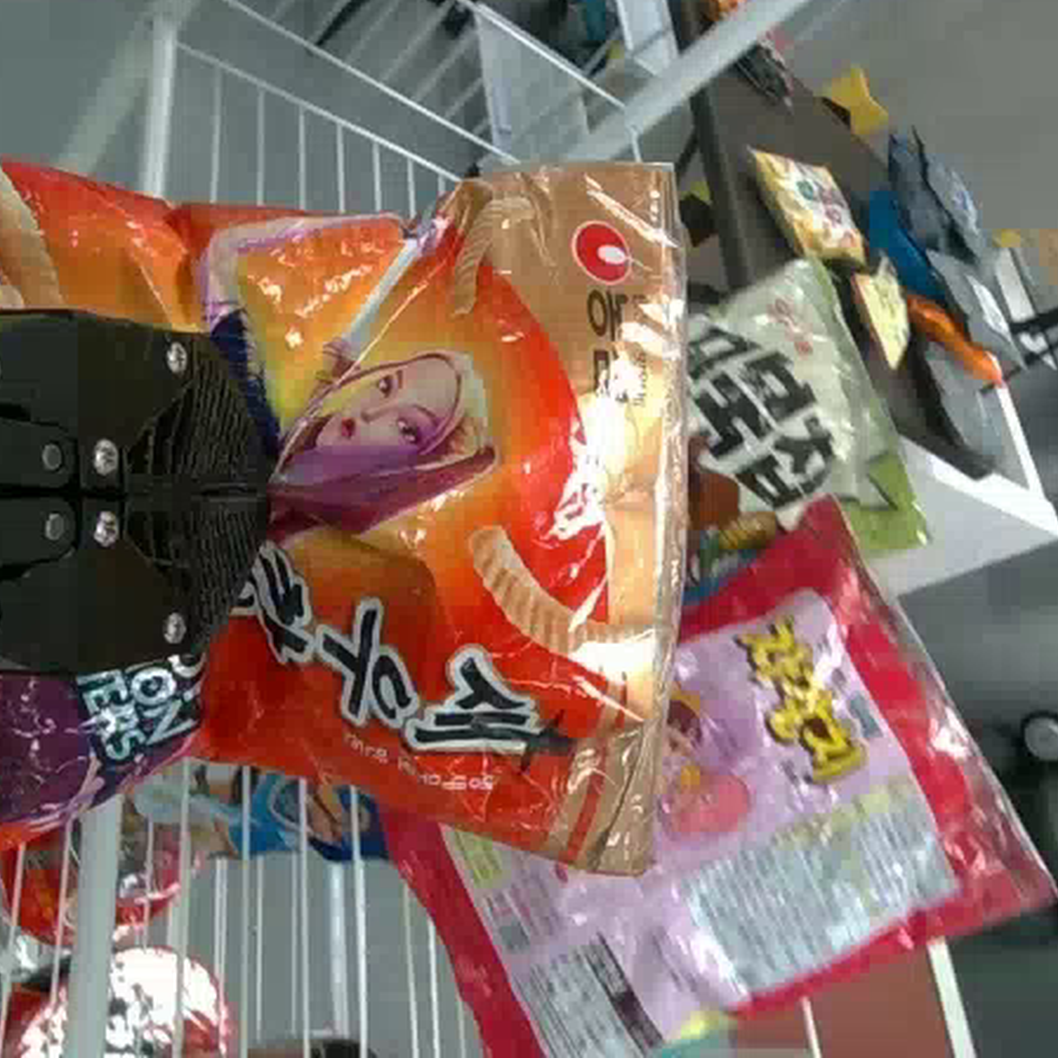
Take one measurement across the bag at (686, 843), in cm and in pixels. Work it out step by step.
Actual size ≈ 22.4 cm
Edges: (455, 975), (945, 696)
Size in pixels = √((945 − 455)² + (975 − 696)²) = 564 px
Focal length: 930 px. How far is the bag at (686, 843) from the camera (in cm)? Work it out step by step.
Depth = focal length × actual size / size in pixels = 930 × 22.4 / 564 = 36.9 cm
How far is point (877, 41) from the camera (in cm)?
193.7
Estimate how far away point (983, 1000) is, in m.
2.456
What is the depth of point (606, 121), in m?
0.589
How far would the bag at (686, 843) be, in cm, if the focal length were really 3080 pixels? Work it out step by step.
Depth = focal length × actual size / size in pixels = 3080 × 22.4 / 564 = 122.3 cm
